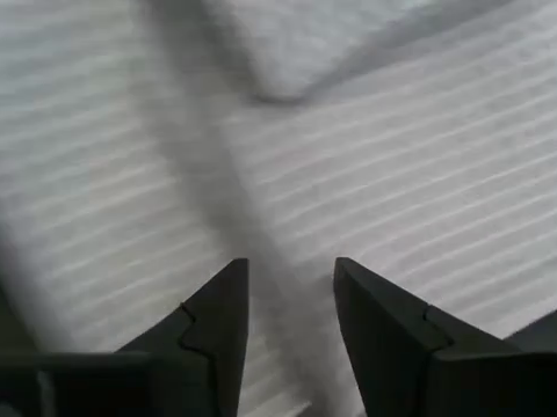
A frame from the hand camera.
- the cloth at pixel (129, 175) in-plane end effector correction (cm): left by 5, up by 3
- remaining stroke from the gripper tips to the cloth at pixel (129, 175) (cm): 2
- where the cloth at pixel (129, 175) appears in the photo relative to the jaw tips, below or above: above
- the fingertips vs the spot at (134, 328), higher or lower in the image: higher
